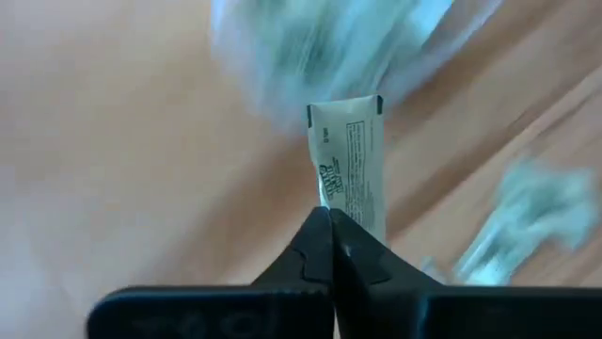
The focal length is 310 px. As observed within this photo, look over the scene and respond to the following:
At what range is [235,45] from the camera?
178mm

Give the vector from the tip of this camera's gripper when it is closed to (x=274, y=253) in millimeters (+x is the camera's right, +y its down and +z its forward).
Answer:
(-27, 28, 68)

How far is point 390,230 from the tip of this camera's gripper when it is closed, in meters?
0.09

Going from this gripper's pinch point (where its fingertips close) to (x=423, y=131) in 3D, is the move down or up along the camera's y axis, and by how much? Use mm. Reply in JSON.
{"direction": "up", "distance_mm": 44}

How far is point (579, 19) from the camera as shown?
0.19 m

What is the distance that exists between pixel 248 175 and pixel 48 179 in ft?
0.37

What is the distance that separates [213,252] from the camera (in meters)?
0.17

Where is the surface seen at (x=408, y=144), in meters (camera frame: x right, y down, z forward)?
(0.064, -0.017, 0.184)

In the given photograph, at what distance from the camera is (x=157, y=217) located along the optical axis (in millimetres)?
173

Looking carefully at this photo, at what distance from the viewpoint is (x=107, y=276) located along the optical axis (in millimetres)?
171

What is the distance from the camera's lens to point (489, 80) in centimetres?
18.8

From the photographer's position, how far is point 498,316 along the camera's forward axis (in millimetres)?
36

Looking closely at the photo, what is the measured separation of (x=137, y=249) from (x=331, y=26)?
171 millimetres

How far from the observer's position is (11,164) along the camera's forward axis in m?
0.17

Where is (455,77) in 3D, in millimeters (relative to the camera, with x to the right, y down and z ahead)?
(94, -58, 187)

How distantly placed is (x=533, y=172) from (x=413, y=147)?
80 mm

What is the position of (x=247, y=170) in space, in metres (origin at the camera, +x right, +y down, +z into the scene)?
(-0.032, -0.001, 0.177)

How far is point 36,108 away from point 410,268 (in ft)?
0.69

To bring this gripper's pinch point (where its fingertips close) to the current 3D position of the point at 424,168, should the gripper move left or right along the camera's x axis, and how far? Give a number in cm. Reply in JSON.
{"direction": "right", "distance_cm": 6.3}

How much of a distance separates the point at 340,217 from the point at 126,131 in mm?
141

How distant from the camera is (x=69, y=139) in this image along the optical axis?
0.560 ft

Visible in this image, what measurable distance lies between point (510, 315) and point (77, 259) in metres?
0.20
